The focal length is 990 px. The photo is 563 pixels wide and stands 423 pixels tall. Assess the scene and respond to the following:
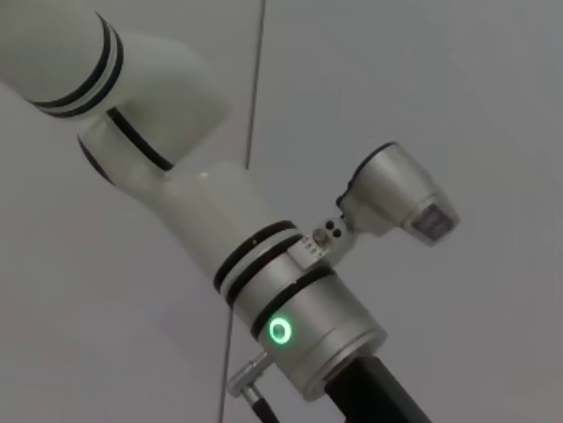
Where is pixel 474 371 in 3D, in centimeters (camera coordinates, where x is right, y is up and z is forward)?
(15.6, -12.9, 81.1)

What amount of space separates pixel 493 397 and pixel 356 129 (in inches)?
9.75

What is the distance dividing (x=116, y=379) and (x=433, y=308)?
0.254 meters

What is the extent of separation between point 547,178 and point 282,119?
22.4 centimetres

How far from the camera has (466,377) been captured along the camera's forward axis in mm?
810

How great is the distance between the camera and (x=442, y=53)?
0.771 metres

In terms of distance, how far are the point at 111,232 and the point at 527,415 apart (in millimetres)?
371

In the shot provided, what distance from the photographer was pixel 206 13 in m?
0.733

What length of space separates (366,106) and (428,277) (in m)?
0.147

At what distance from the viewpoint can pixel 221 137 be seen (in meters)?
0.753

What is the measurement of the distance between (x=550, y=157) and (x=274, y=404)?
0.296 meters

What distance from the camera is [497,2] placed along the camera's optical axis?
0.772 meters

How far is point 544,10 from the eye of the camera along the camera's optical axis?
0.780 m

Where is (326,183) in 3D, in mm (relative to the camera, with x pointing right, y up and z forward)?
(35, 22, 769)

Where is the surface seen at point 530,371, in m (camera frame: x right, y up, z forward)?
(0.204, -0.130, 0.819)

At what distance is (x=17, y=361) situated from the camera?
73.3 centimetres

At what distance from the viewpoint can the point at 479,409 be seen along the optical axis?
81.5cm

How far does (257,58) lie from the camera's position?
747 mm
